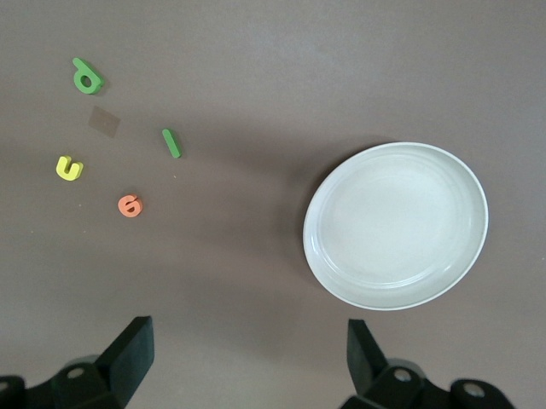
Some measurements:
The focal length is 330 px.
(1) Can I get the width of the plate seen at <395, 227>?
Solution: I'd put it at 7.8 in.
